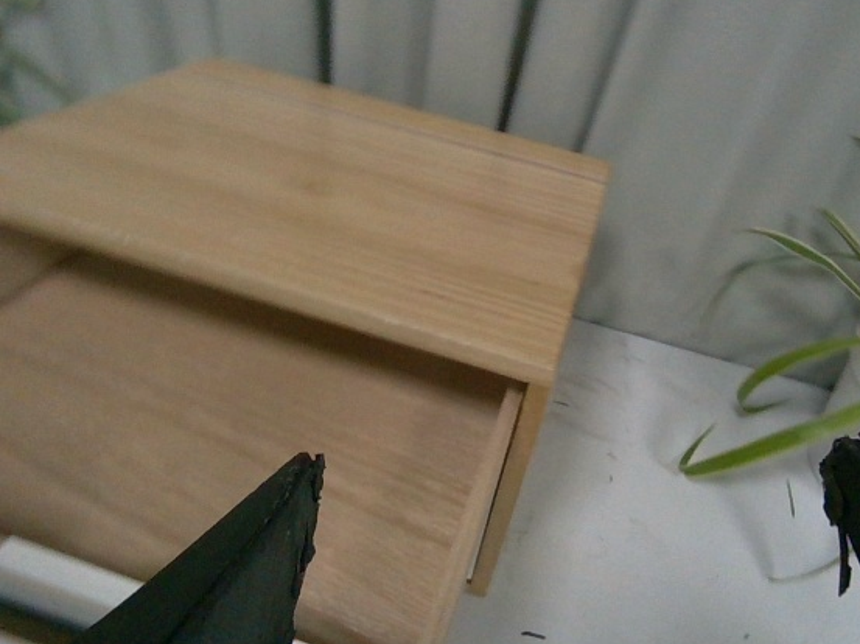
Input: Robot self-check: advance 100 millimetres in gripper direction; still short of the drawer seen at 157,394?
Output: Yes.
Input: teleop check: sideways distance from claw to the drawer seen at 157,394? Reply in plain English.
Output: 188 millimetres left, approximately.
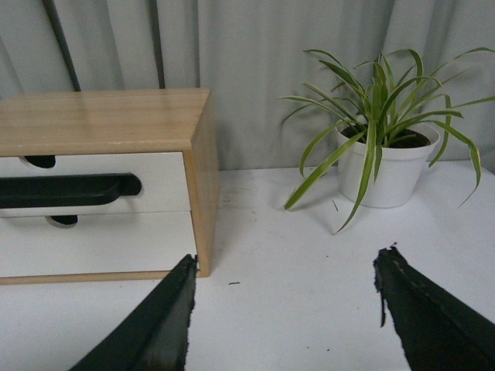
Input: Robot self-check: advance 140 millimetres in gripper direction; still short of the drawer seen at 110,243?
Output: Yes.
Input: teleop check: sideways distance from claw to the black bar handle seen at 95,188? Reply in plain English.
Output: 171 millimetres left, approximately.
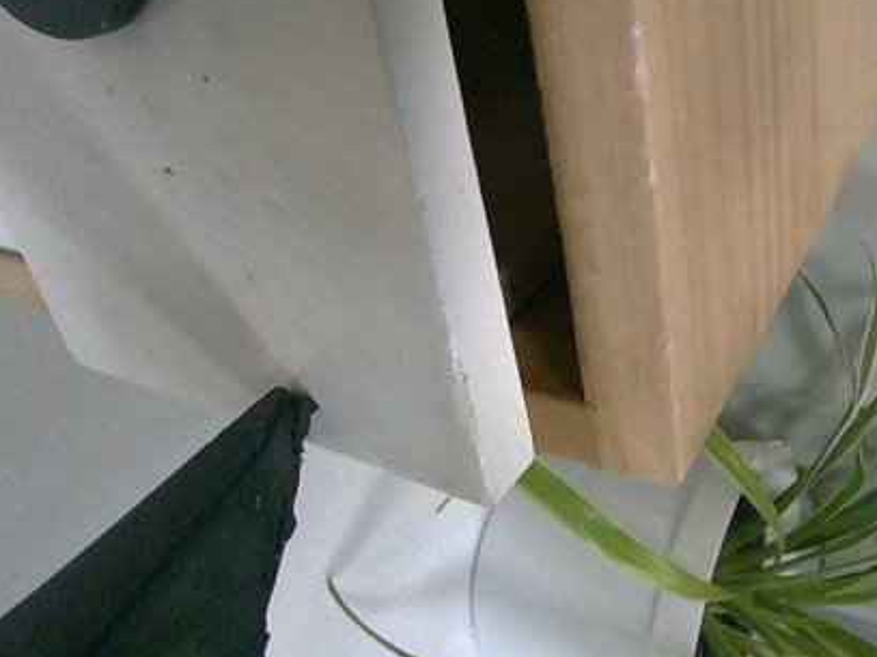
Input: Robot self-check: advance 500 millimetres in gripper direction; still short of the potted spider plant seen at 811,602?
Output: No.
Input: teleop check: sideways distance from claw to the white pot seen at 561,619? Reply in plain English.
Output: 3 millimetres left, approximately.
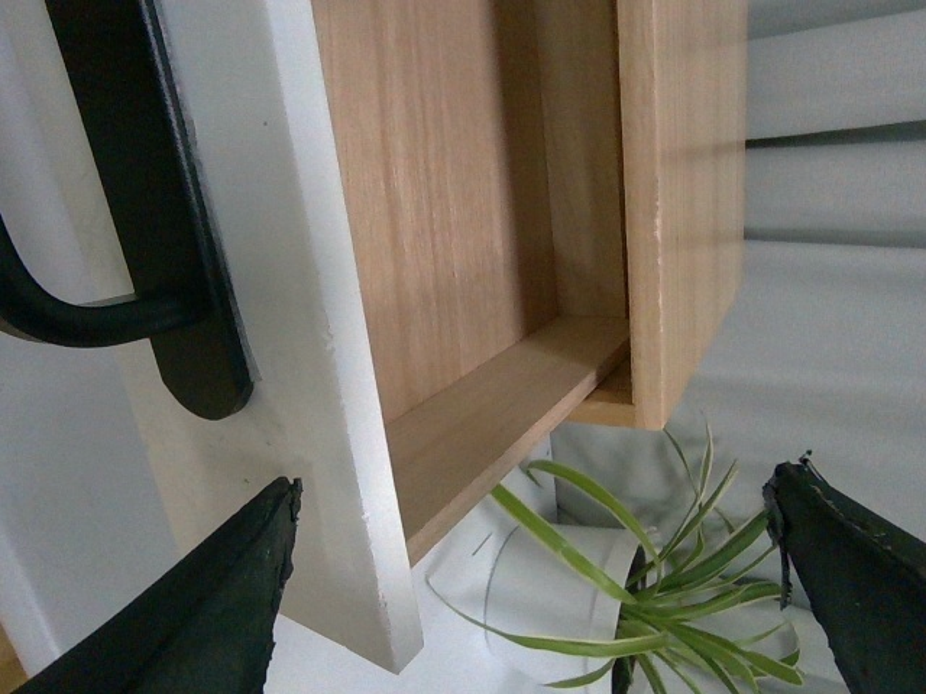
Input: Robot self-check: advance 600 millimetres in gripper direction; still short of the white pot seen at 538,599?
Output: No.
Input: teleop check: sideways distance from claw to the white pot seen at 538,599? Reply in plain English.
Output: 57 millimetres right, approximately.
